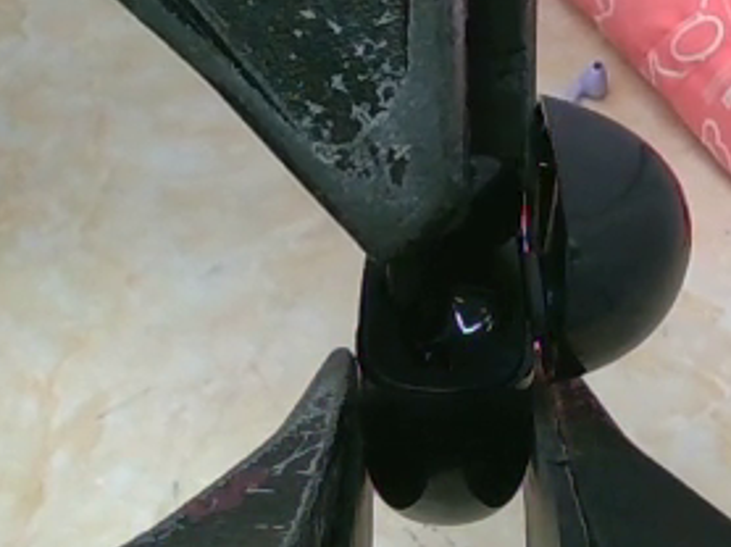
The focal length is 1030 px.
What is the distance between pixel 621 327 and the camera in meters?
0.107

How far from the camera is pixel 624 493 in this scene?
0.303 ft

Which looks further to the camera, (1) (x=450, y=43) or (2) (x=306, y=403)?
(2) (x=306, y=403)

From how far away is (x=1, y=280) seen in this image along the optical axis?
1.354ft

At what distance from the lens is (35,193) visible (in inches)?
17.52

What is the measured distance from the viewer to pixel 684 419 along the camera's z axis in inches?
13.33

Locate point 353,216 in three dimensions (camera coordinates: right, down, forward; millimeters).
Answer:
(-1, -6, 111)

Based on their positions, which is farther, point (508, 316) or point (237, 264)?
point (237, 264)

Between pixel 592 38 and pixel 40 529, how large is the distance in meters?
0.324

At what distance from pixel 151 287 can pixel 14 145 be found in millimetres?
115

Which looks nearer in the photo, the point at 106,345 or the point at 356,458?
the point at 356,458

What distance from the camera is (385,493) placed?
0.125 meters

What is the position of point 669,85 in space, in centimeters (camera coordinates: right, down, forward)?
(12.9, -8.0, 42.2)

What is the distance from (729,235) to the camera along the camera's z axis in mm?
394

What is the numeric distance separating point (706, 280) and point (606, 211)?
287 millimetres

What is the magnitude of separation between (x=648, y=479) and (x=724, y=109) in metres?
0.332

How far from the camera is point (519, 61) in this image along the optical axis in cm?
12.5

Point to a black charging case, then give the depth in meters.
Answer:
[445,448], 0.117 meters

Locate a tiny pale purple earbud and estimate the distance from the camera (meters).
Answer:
(592, 80), 0.451 meters

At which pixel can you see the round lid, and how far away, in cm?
(619,240), 10.9 cm
